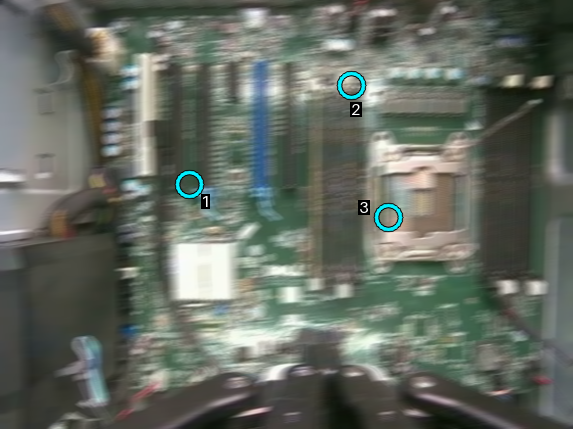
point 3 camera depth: 292 millimeters.
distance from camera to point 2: 288 millimeters.
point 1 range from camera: 301 millimeters.
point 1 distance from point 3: 148 millimeters.
